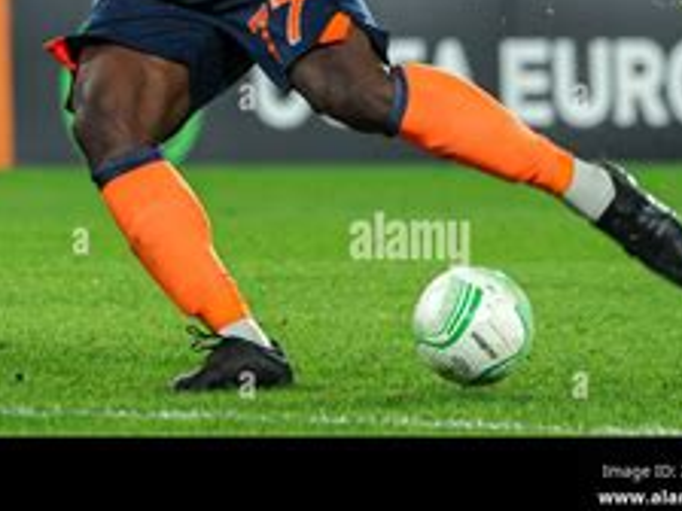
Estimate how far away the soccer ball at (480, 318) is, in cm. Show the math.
Opposite edges: (411, 325), (534, 325)
Physical span: about 30.5 cm
Apparent span = 534 - 411 = 123 px
Focal length: about 3430 px
Distance from the camera = focal length * physical span / apparent span = 3430 * 30.5 / 123 = 850.5 cm
